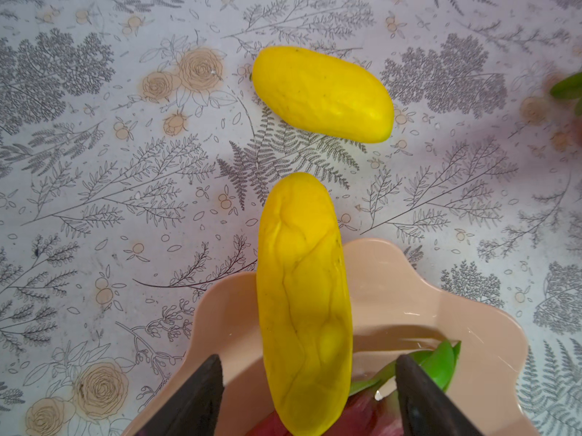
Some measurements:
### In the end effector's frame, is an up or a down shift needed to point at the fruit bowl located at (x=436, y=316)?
In the end effector's frame, pointing straight at the fruit bowl located at (x=436, y=316) requires the gripper to move down.

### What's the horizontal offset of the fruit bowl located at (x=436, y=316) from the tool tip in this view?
8.0 centimeters to the right, roughly.

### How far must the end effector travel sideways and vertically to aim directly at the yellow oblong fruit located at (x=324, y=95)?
Roughly 1.2 centimeters to the right and 8.7 centimeters up.

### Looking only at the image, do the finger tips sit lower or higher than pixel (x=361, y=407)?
In the image, the finger tips appear higher than pixel (x=361, y=407).

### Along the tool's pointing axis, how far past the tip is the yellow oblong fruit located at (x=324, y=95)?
14.1 centimeters from the fingertips.

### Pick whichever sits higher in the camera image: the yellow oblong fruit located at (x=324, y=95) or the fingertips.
In the camera image, the yellow oblong fruit located at (x=324, y=95) appears higher than the fingertips.

